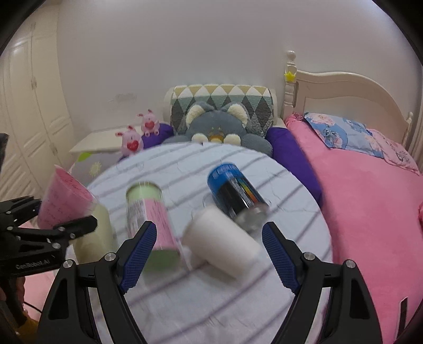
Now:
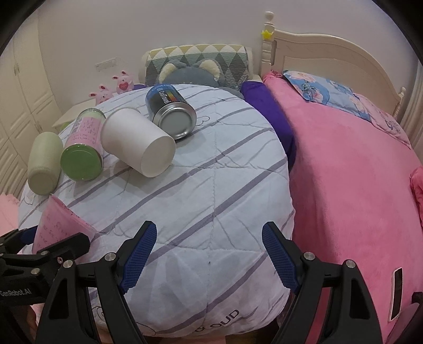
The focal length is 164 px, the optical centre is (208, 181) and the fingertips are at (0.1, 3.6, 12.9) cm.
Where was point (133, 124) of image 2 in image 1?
[225, 233]
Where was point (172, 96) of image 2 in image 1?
[249, 191]
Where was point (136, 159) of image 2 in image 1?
[231, 267]
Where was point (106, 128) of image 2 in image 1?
[192, 232]
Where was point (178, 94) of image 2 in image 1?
[250, 186]
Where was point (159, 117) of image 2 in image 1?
[242, 219]
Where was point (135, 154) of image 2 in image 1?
[230, 264]
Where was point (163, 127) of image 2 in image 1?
[244, 225]
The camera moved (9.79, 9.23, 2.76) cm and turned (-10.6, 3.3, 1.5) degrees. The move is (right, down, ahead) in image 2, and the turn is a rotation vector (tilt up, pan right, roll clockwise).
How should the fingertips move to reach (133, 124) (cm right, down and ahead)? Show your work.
Match in image 1: (225, 233)
Lens distortion: too large to triangulate
Depth by eye ≈ 16.3 cm
Right of the camera ≈ -8.5 cm
Down from the camera ≈ -6.4 cm
Offset = (right, down, depth) - fingertips = (-8.5, -6.4, 16.3) - (0.1, 3.6, 12.9) = (-8.6, -10.0, 3.4) cm
Between the fingers? no
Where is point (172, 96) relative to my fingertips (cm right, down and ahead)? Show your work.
Match in image 1: (249, 191)
Lens distortion: too large to triangulate
Depth by eye ≈ 20.7 cm
Right of the camera ≈ -5.2 cm
Down from the camera ≈ -12.1 cm
Offset = (right, down, depth) - fingertips = (-5.2, -12.1, 20.7) - (0.1, 3.6, 12.9) = (-5.3, -15.7, 7.8) cm
Between the fingers? no
